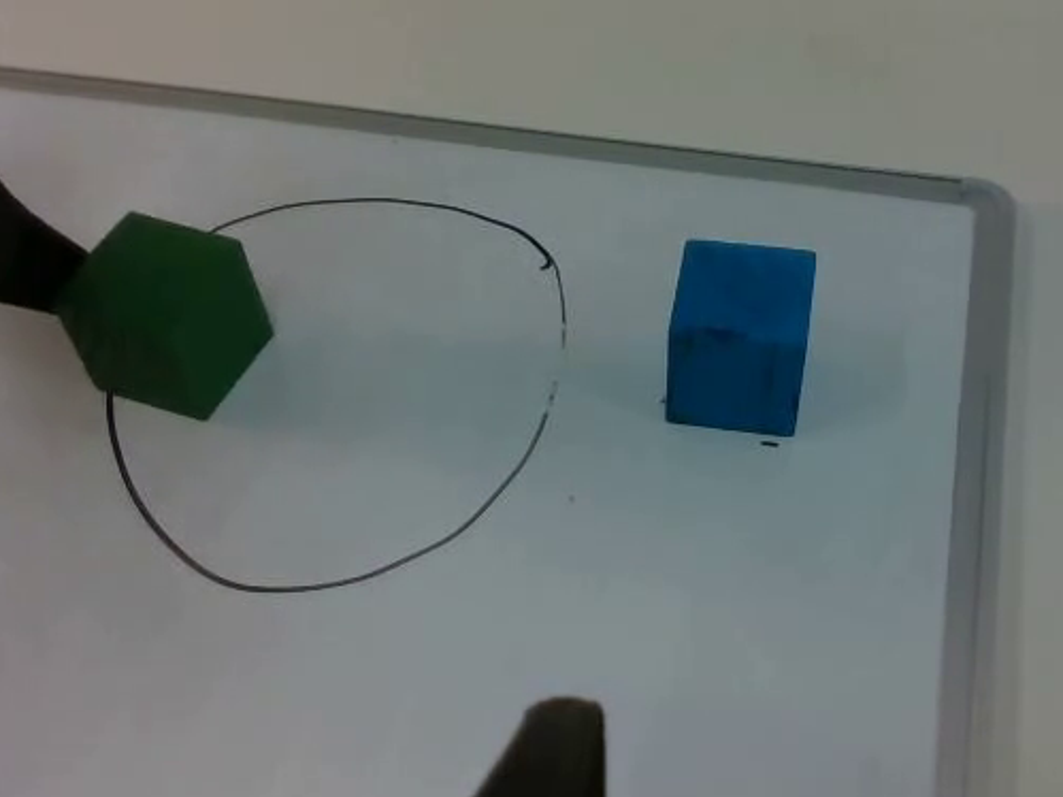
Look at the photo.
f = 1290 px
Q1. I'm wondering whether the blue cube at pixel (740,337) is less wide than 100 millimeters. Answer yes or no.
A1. yes

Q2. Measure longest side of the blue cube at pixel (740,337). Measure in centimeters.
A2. It measures roughly 6.8 centimeters.

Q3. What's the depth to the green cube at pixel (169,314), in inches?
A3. About 18.0 inches from the camera.

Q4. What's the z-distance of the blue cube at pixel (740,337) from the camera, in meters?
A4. Depth: 0.447 meters.

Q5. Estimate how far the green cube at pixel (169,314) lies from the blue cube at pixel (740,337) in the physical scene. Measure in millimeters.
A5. Roughly 200 millimeters.

